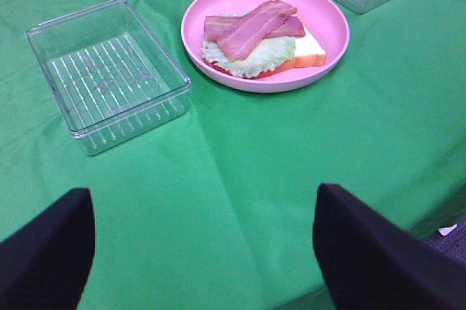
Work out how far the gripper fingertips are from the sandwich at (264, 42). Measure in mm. 402 mm
